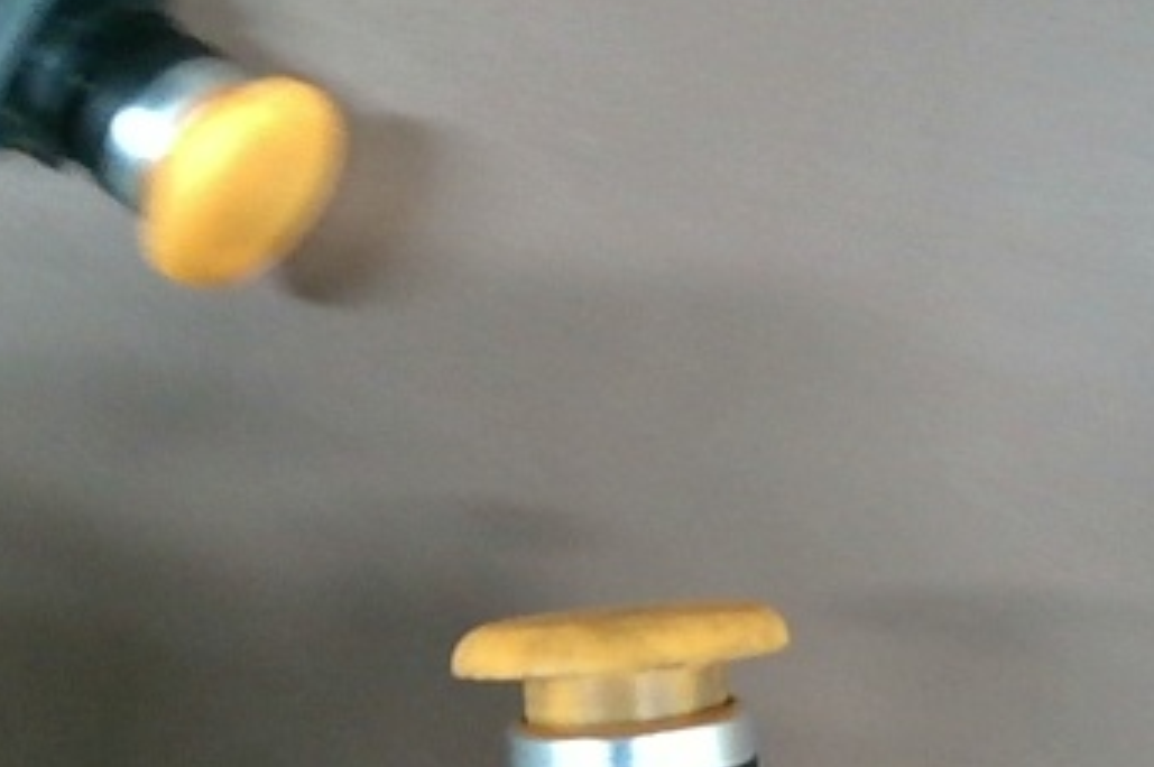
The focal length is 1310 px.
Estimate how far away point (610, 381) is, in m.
0.23
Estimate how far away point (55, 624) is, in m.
0.24
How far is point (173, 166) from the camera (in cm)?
19.1
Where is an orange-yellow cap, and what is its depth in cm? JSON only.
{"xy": [247, 176], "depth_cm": 19.8}
